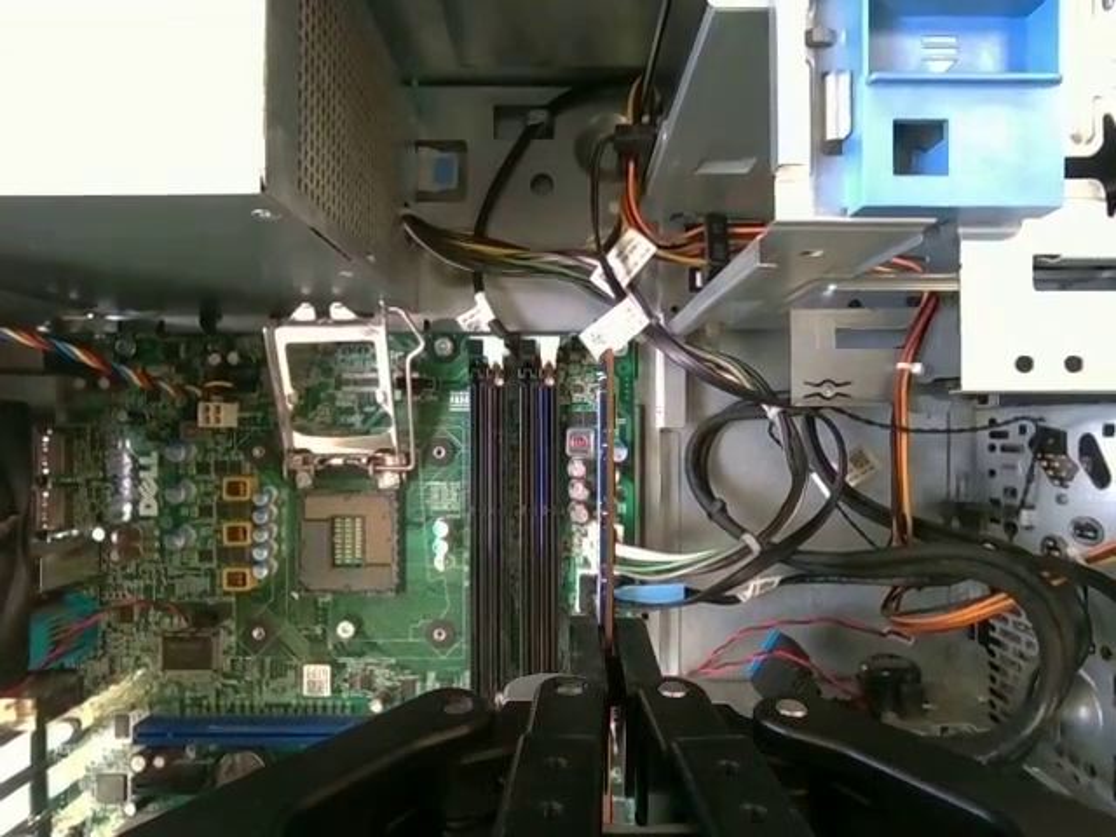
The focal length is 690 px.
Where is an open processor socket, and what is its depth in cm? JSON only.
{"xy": [351, 532], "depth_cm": 28.2}
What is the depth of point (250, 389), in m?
0.28
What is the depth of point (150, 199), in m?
0.14
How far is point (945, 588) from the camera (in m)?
0.29
